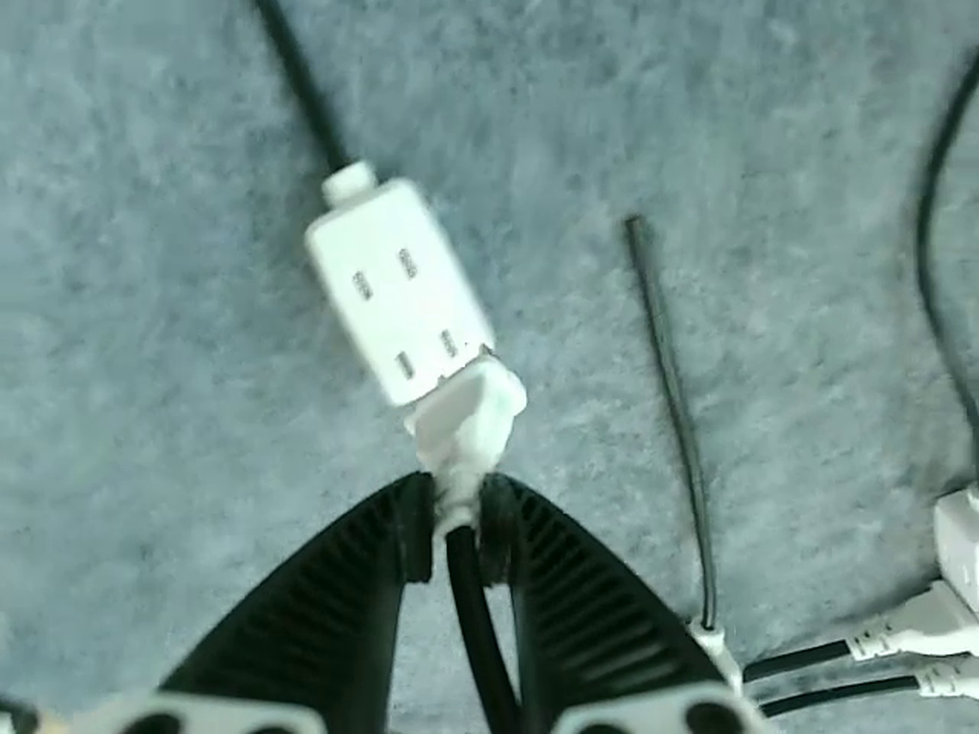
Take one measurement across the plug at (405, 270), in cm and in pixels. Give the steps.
Real span ≈ 3.1 cm
Endpoints: (335, 308), (451, 246)
Span in pixels = √((451 − 335)² + (308 − 246)²) = 132 px
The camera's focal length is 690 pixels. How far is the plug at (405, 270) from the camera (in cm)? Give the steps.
Depth = focal length × real span / span in pixels = 690 × 3.1 / 132 = 16.2 cm
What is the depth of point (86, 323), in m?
0.176
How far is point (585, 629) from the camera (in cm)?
9.0
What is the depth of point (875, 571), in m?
0.228
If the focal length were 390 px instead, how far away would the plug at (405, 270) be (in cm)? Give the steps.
Depth = focal length × real span / span in pixels = 390 × 3.1 / 132 = 9.2 cm
